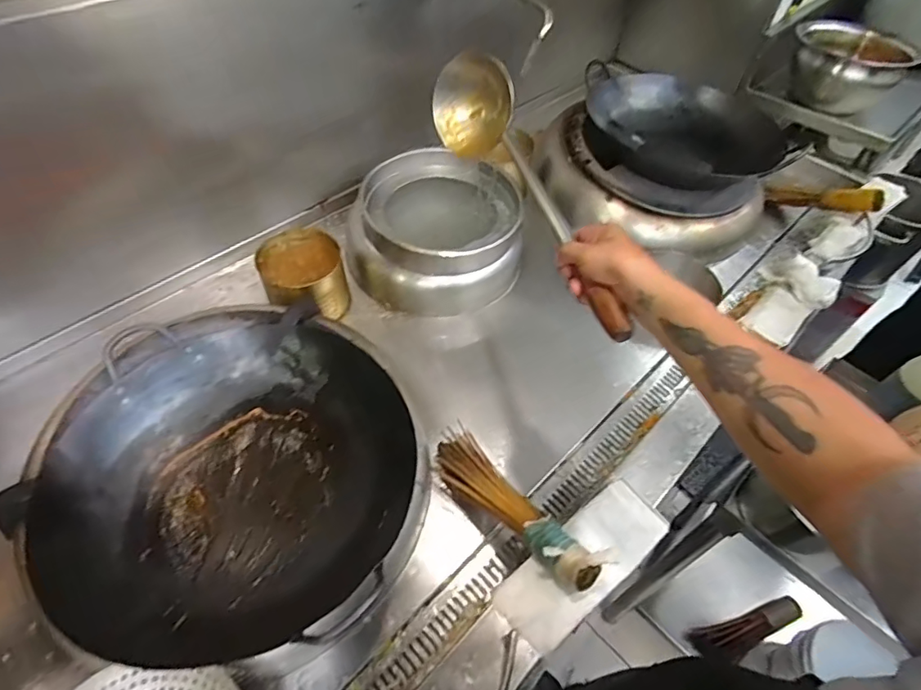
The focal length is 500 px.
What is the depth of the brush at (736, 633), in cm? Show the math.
Edges: (694, 649), (801, 610)
True size across the line of sight ~ 24.8 cm
Size in pixels = sqrt((801 - 694)**2 + (649 - 610)**2) = 114 px
Depth = focal length * true size / size in pixels = 500 * 24.8 / 114 = 108.8 cm
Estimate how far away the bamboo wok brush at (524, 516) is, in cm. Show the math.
Edges: (439, 442), (594, 583)
True size across the line of sight ~ 29.8 cm
Size in pixels = sqrt((594 - 439)**2 + (583 - 442)**2) = 210 px
Depth = focal length * true size / size in pixels = 500 * 29.8 / 210 = 71.0 cm
